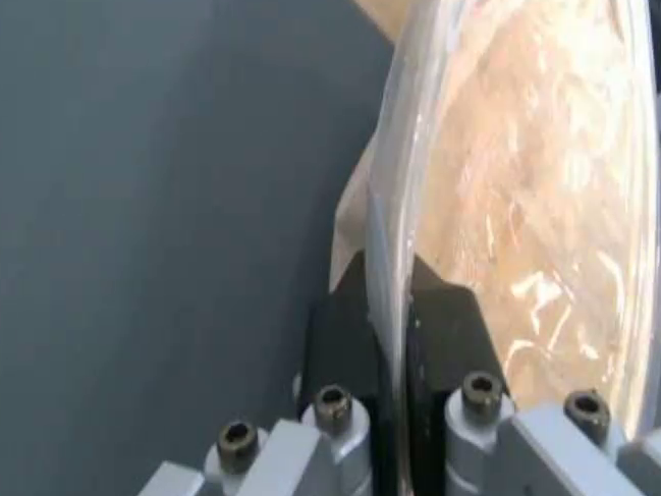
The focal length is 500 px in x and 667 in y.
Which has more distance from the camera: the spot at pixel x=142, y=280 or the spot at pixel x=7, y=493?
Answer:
spot at pixel x=142, y=280
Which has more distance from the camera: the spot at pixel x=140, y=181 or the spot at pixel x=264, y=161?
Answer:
spot at pixel x=264, y=161
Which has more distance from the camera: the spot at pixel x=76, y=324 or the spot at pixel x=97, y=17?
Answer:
spot at pixel x=97, y=17
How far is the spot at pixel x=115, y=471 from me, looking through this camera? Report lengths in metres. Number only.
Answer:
0.119
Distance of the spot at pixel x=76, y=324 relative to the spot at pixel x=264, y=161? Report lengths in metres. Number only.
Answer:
0.080
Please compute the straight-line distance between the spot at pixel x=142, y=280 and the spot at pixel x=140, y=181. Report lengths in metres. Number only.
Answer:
0.025
